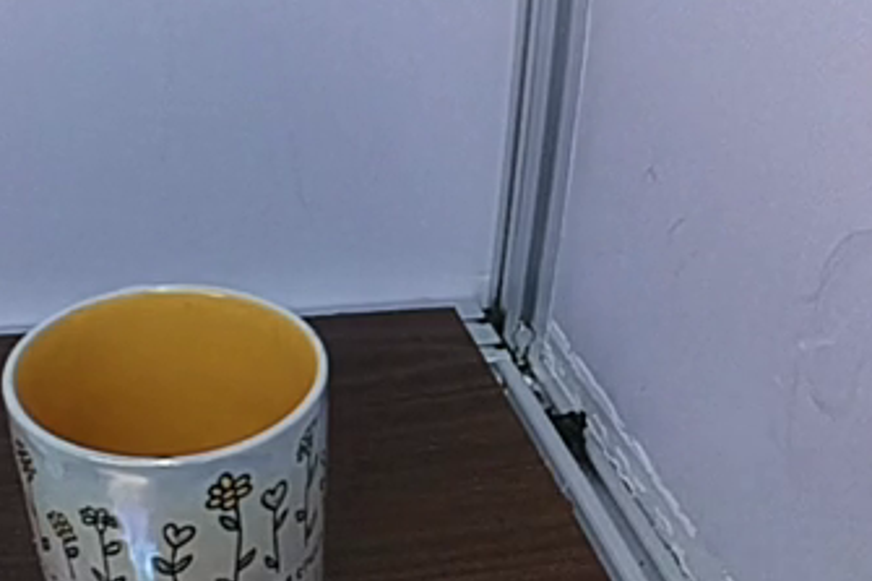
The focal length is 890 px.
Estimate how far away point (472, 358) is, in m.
0.47
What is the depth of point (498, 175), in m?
0.51
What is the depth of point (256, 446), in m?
0.20
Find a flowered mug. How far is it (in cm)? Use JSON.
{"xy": [175, 498], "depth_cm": 20.2}
